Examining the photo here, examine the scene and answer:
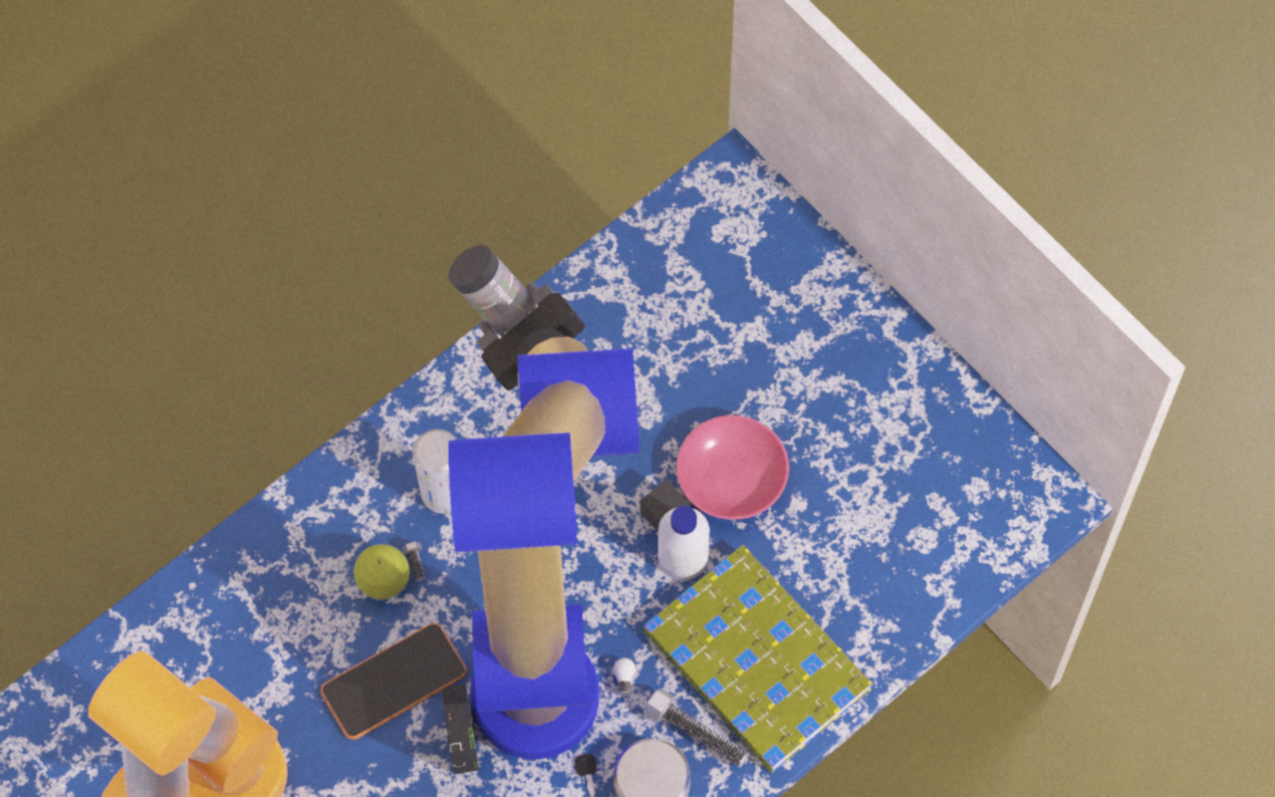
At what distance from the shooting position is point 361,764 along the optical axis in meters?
3.325

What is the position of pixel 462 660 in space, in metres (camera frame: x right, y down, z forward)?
(-0.198, 0.297, 3.373)

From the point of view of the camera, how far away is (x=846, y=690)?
333.1cm

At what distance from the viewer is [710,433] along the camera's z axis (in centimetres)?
346.4

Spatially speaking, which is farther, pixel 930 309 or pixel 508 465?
pixel 930 309

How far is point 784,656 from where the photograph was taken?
3347mm

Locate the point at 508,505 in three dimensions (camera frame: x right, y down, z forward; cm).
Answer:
(-12.4, 10.3, 285.2)

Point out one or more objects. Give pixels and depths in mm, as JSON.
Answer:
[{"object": "bowl", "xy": [732, 467], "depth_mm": 3460}, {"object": "box", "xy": [459, 729], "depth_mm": 3250}]

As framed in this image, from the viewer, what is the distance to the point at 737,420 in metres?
3.460

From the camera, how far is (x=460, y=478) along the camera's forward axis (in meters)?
2.853

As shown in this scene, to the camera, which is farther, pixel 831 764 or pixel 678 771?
pixel 831 764

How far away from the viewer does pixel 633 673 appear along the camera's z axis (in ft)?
10.988

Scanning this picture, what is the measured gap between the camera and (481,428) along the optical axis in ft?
11.437

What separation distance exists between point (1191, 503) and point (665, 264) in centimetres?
99.2

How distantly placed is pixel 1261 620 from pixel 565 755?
1209 mm

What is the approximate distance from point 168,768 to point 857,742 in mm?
1308

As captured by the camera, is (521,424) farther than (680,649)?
No

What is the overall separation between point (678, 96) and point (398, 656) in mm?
1328
